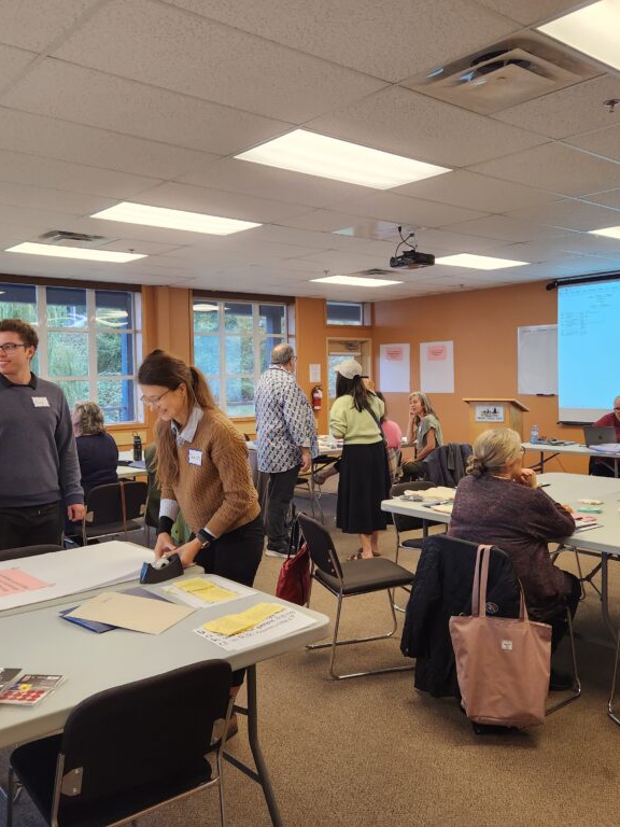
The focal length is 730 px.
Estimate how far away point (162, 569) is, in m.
2.735
